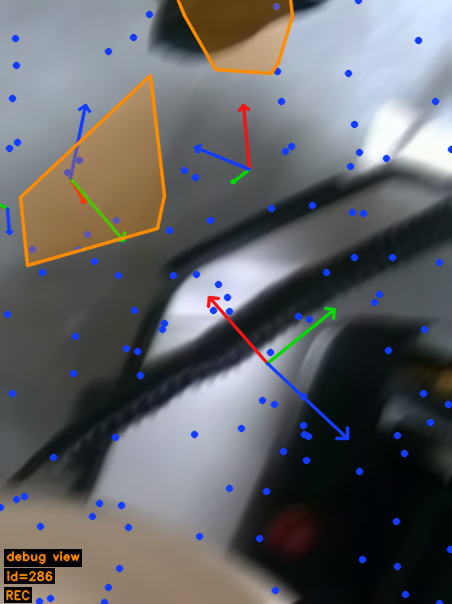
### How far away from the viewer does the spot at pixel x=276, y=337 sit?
About 48.2 cm

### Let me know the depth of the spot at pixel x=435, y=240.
About 50.9 cm

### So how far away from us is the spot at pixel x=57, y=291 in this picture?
About 70.7 cm

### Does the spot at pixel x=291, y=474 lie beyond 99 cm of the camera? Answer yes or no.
No

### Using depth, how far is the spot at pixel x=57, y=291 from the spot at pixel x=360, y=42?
About 33.0 cm

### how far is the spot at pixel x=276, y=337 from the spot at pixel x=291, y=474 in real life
About 8.7 cm

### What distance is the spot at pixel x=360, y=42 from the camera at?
About 75.4 cm

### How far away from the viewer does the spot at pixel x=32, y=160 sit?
About 70.1 cm

